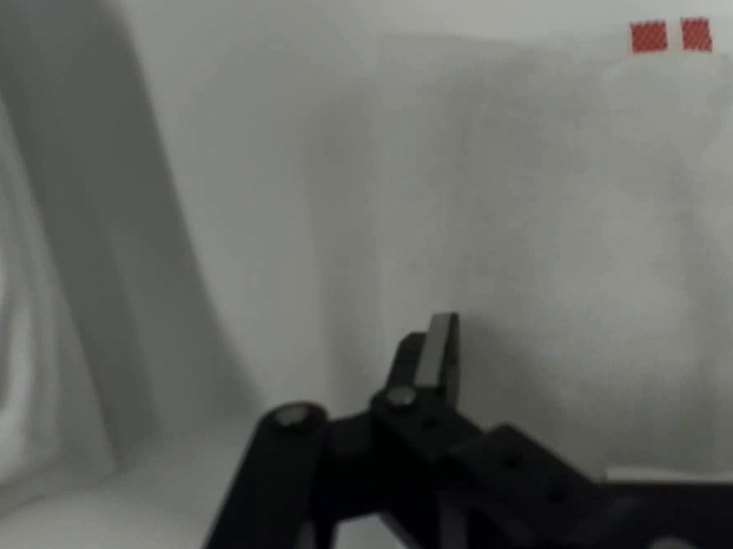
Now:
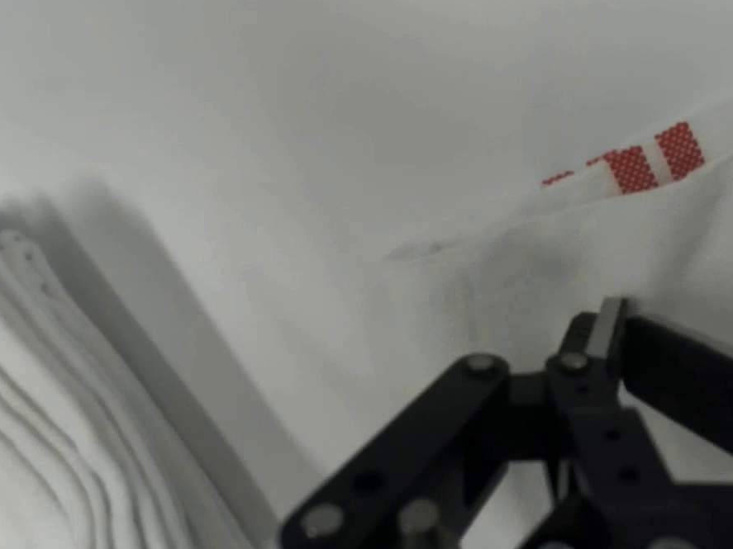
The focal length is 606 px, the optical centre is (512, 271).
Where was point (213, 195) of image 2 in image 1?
[236, 11]
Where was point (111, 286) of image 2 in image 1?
[58, 75]
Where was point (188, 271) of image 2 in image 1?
[171, 86]
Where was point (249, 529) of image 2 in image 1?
[126, 424]
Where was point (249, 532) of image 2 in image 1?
[124, 427]
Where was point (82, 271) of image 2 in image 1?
[26, 46]
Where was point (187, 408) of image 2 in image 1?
[101, 249]
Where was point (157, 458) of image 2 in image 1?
[53, 287]
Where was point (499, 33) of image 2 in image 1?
out of view
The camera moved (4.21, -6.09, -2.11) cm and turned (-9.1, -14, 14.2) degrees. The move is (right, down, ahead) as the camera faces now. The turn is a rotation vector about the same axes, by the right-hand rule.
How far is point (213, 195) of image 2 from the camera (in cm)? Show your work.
Same point in image 1: (236, 11)
Lens distortion: small
With the camera's turn undone = (236, 11) rotated by (9.1, 14, -14.2) degrees = (322, -22)
Parallax in y = -22 − 195 = -217 px
Pixels from centre = -22 − 271 = -293 px
Depth = (focal length × move down − pixels from centre × move ahead) / parallax = (606 × (-6.09) − (-293) × (-2.11)) / (-217) = (-3690.54 − 618.23) / (-217) = -4308.77 / (-217) = 19.9 cm
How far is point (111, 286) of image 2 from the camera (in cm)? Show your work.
Same point in image 1: (58, 75)
Lens distortion: small
With the camera's turn undone = (58, 75) rotated by (9.1, 14, -14.2) degrees = (201, 92)
Parallax in y = 92 − 286 = -194 px
Pixels from centre = 92 − 271 = -179 px
Depth = (focal length × move down − pixels from centre × move ahead) / parallax = (606 × (-6.09) − (-179) × (-2.11)) / (-194) = (-3690.54 − 377.69) / (-194) = -4068.23 / (-194) = 21.0 cm
